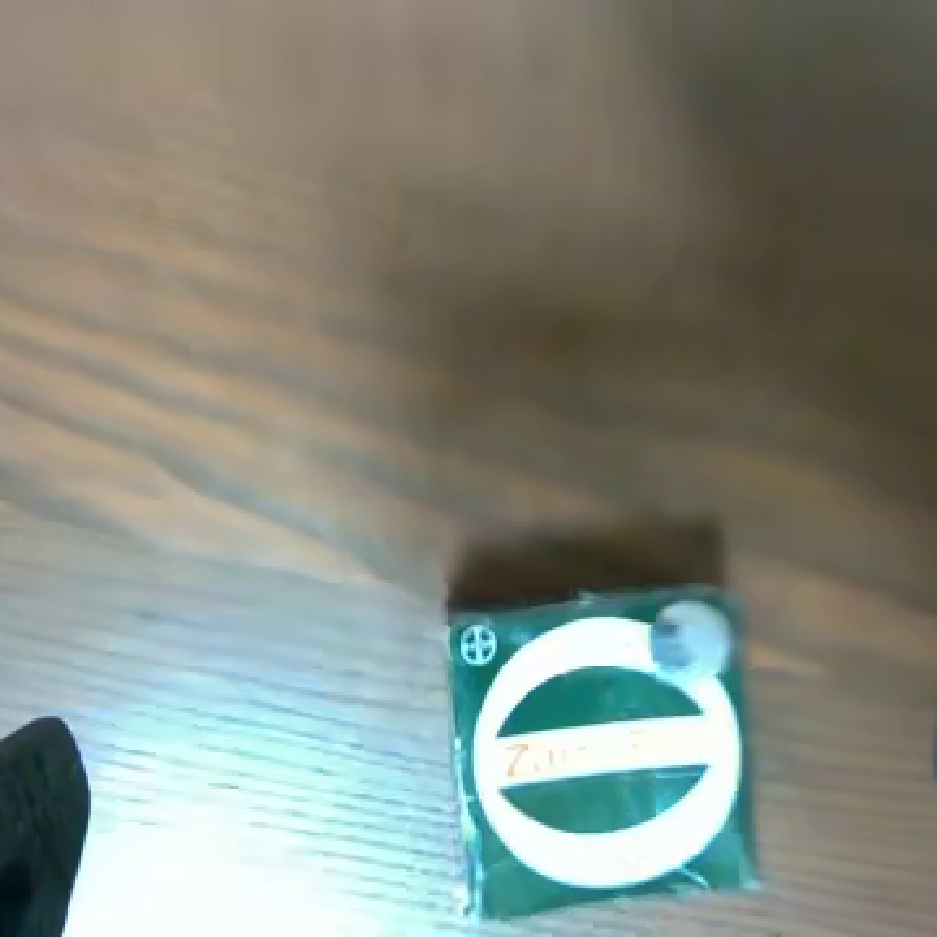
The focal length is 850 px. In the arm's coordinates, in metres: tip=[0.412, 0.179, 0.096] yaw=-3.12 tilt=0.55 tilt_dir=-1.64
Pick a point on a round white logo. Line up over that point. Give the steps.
Round white logo: at (589, 860)
Where the gripper would land: (461, 678)
Error right in the image ~ 0.026 m
Error up in the image ~ -0.037 m
Image right, in the arm's axes = (cos(yaw), sin(yaw)) = (cos(-3.12), sin(-3.12)) = (-1.000, -0.022)
Image up, in the arm's axes = (-sin(yaw), cos(yaw)) = (0.022, -1.000)
Move = error right * image right + error up * image up = 0.026 * (-1.000, -0.022) + (-0.037) * (0.022, -1.000) = (-0.027, 0.036) m
New position = tip + move = (0.412, 0.179) + (-0.027, 0.036) = (0.385, 0.215) m
Distance to move = sqrt((-0.027)**2 + 0.036**2) = 0.045 m
Lined up before moving (within 0.02 m)? 0.045 >= 0.02, so no
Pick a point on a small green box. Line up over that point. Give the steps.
Small green box: at (602, 737)
Where the gripper would land: (461, 678)
Error right in the image ~ 0.030 m
Error up in the image ~ -0.012 m
Image right, in the arm's axes = (cos(yaw), sin(yaw)) = (cos(-3.12), sin(-3.12)) = (-1.000, -0.022)
Image up, in the arm's axes = (-sin(yaw), cos(yaw)) = (0.022, -1.000)
Move = error right * image right + error up * image up = 0.030 * (-1.000, -0.022) + (-0.012) * (0.022, -1.000) = (-0.030, 0.011) m
New position = tip + move = (0.412, 0.179) + (-0.030, 0.011) = (0.382, 0.190) m
Distance to move = sqrt((-0.030)**2 + 0.011**2) = 0.032 m
Lined up before moving (within 0.02 m)? 0.032 >= 0.02, so no
